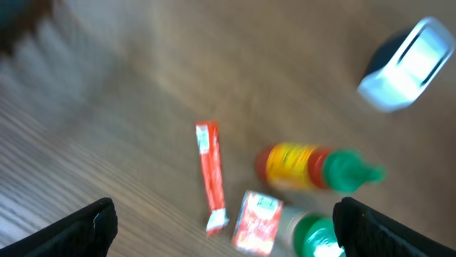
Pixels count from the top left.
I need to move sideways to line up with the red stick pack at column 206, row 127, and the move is 0.030 m to the left.
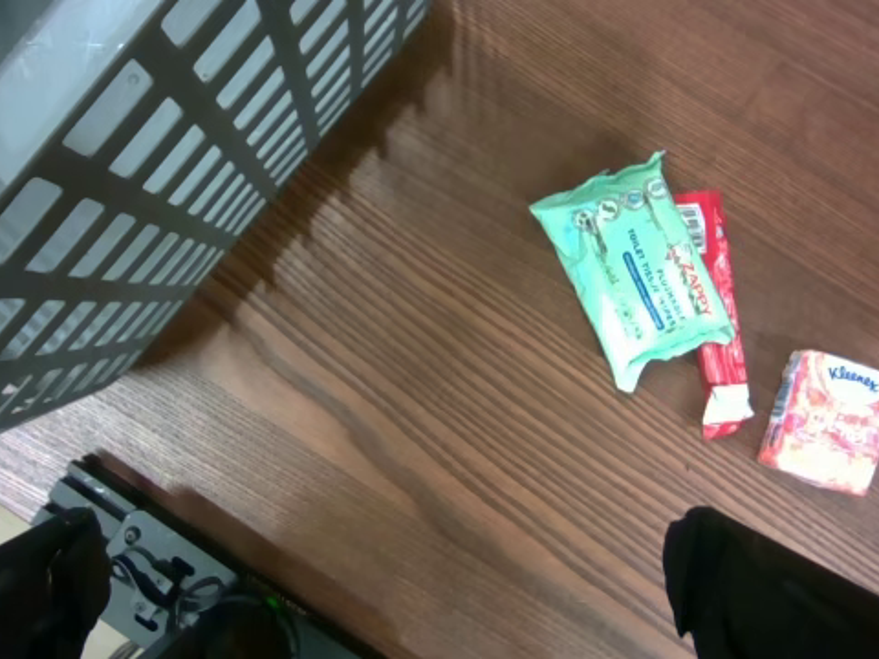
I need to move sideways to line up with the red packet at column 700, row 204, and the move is 0.190 m to the right.
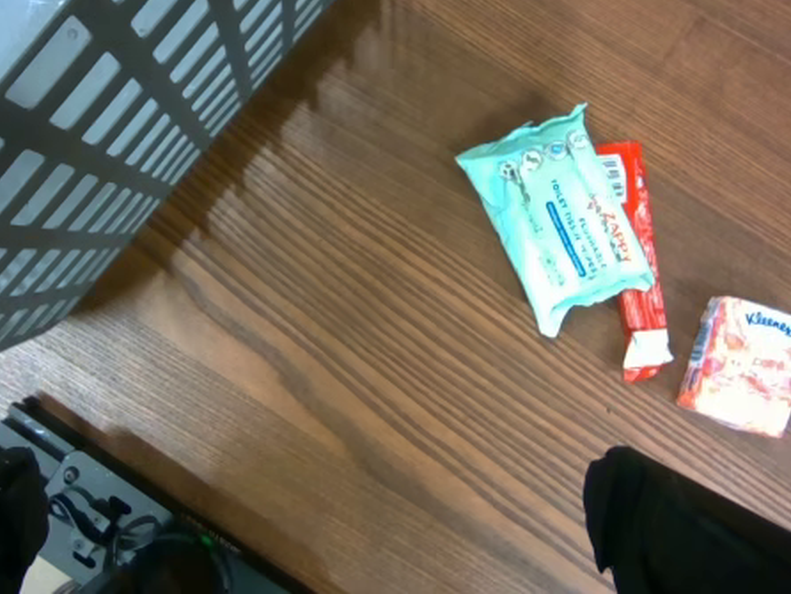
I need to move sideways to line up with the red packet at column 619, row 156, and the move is 0.190 m to the right.
